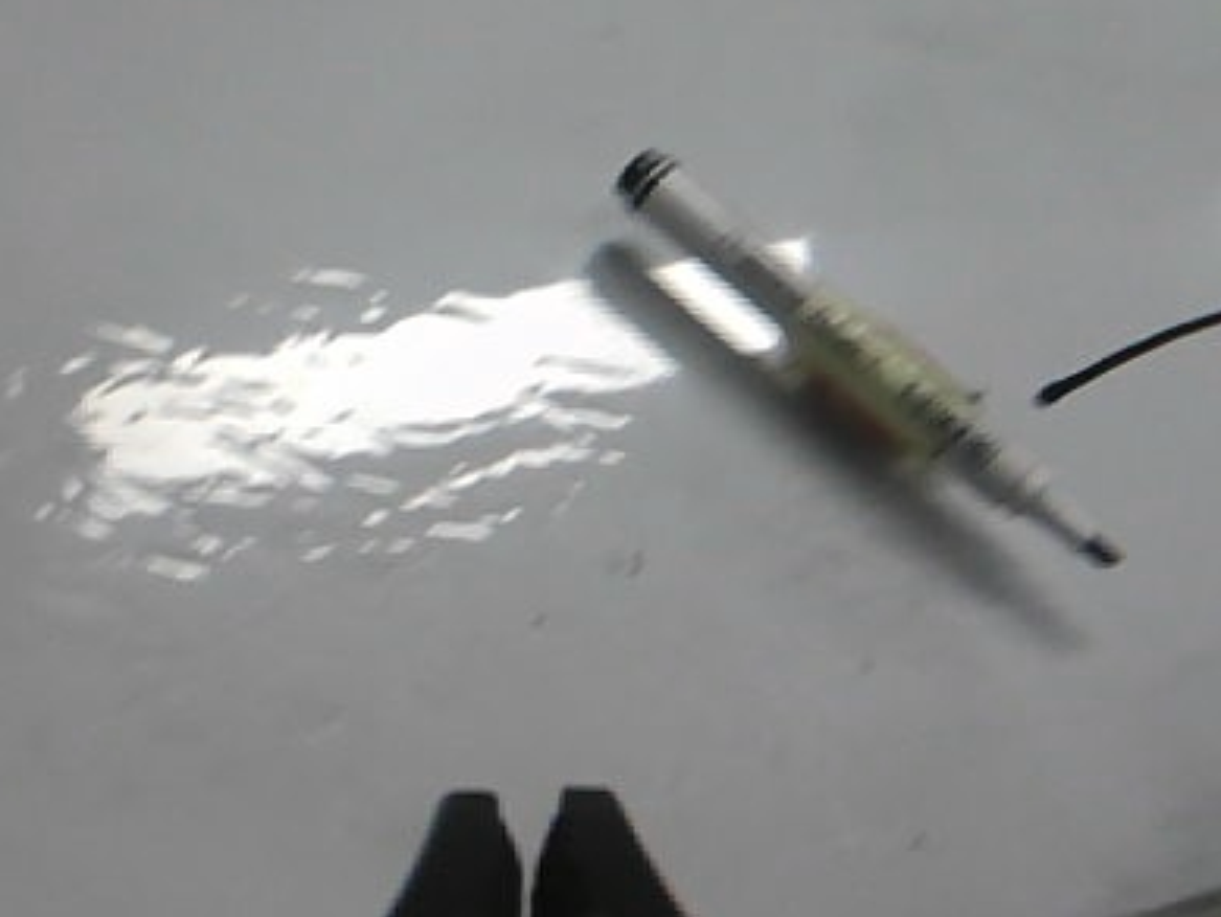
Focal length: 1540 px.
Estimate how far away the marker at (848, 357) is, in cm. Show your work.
Physical span ~ 13.7 cm
Edges: (618, 182), (1115, 560)
Span in pixels = sqrt((1115 - 618)**2 + (560 - 182)**2) = 624 px
Depth = focal length * physical span / span in pixels = 1540 * 13.7 / 624 = 33.8 cm
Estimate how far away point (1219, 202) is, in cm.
40.1
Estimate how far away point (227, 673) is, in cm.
28.4
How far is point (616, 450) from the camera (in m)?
0.324
